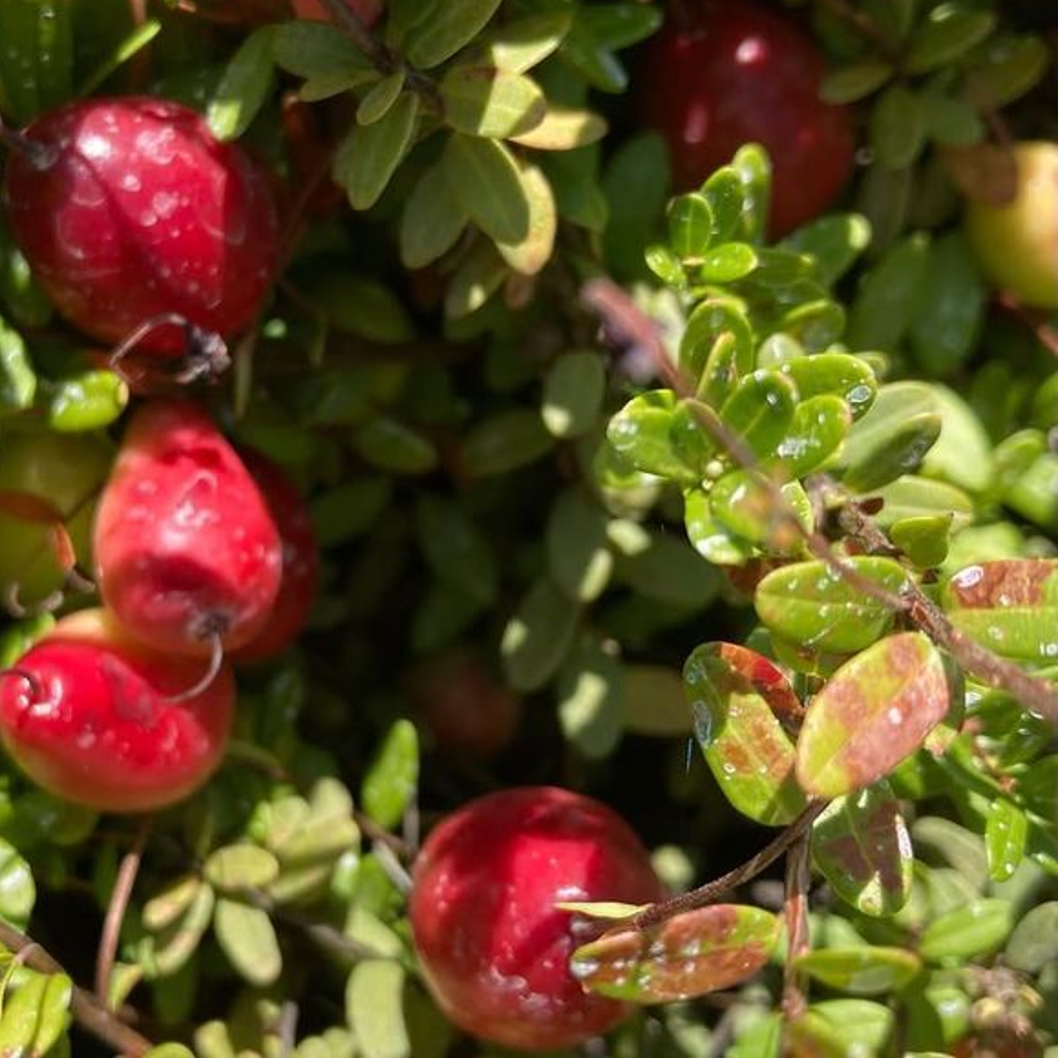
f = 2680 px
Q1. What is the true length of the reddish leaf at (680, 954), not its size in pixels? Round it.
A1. That's around 0.01 m.

